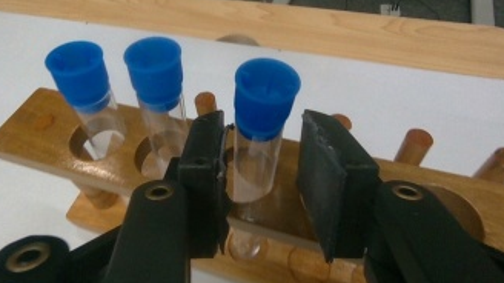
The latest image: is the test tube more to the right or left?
Left
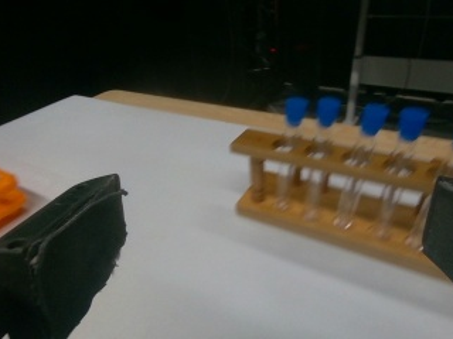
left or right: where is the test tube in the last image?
Right
